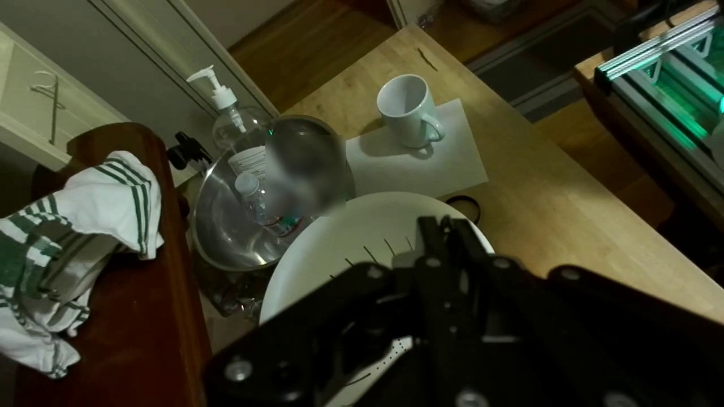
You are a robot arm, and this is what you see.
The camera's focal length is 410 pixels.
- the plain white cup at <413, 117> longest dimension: 113 millimetres.
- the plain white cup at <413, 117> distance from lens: 607 millimetres.
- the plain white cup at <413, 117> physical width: 78 millimetres.
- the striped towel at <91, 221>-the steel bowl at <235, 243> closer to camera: The striped towel.
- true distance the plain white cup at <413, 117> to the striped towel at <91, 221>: 435 millimetres.
